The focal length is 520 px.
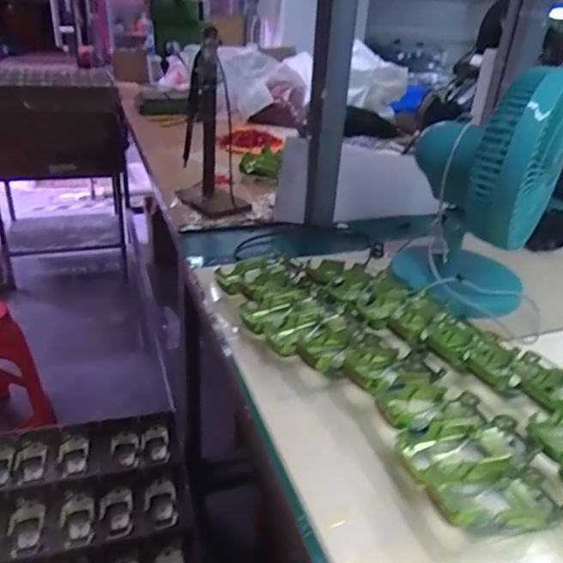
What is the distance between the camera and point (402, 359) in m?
0.624

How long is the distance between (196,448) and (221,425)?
0.251 ft

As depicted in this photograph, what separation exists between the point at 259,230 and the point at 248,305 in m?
0.318

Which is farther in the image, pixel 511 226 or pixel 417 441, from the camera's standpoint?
pixel 511 226

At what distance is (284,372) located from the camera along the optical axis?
0.602 metres

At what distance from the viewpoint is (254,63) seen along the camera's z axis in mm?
1683

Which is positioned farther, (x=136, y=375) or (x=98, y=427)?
(x=136, y=375)

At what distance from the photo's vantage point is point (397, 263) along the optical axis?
2.753 feet

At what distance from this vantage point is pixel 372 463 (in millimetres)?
491

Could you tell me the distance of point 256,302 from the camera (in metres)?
0.677

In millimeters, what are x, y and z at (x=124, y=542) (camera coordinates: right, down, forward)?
(-263, 436, 873)

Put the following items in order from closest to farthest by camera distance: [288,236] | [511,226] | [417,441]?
[417,441], [511,226], [288,236]

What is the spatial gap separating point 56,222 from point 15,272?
275 millimetres

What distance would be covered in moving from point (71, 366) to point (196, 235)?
3.335 feet

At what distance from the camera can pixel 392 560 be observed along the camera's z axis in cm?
41.2

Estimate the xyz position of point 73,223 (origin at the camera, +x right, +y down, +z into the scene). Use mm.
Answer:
(-893, -249, 2248)

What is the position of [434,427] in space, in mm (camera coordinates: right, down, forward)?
(145, 139, 496)

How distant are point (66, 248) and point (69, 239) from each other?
0.047 m

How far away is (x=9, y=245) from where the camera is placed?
2124 mm

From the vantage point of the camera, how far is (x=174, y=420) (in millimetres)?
1134

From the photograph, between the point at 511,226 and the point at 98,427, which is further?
the point at 98,427

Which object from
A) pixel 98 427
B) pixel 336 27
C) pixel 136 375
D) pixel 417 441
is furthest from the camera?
pixel 136 375

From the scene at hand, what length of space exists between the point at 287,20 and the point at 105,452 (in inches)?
86.03
